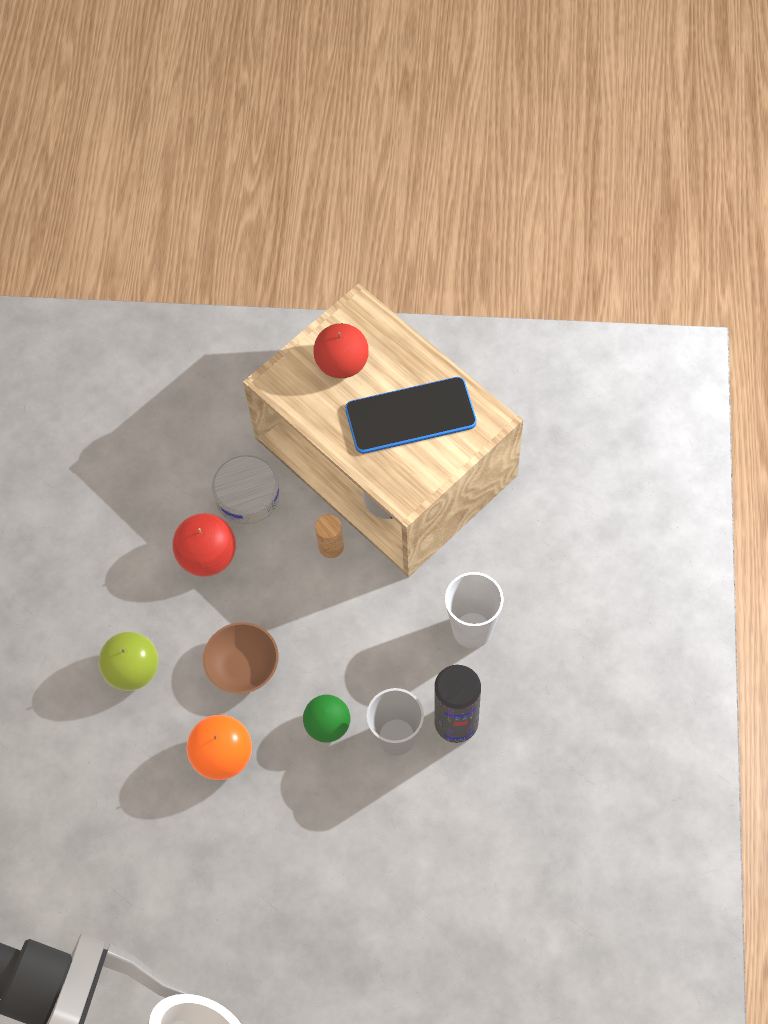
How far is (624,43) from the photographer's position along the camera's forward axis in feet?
11.095

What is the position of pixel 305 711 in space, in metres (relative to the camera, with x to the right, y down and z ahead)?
(-0.093, 0.236, 1.904)

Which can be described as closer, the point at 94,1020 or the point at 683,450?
the point at 94,1020

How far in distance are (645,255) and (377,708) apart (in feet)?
5.087

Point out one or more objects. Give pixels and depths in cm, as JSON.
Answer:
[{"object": "cup", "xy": [395, 720], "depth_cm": 193.6}, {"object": "bowl", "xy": [240, 658], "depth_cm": 197.6}]

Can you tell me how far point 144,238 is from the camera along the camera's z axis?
3203 millimetres

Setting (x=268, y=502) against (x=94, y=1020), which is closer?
(x=94, y=1020)

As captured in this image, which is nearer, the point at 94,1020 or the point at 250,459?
the point at 94,1020

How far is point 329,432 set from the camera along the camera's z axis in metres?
1.944

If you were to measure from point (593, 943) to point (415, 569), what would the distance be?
50.2 centimetres

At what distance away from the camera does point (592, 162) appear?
3251 millimetres

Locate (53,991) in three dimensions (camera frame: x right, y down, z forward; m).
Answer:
(-0.297, 0.430, 1.442)

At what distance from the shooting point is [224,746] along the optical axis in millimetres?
1860

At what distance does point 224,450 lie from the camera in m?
2.106

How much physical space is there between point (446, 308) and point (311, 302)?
263 mm

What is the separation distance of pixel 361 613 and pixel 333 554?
84 mm

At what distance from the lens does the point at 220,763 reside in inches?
73.24

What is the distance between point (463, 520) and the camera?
2032mm
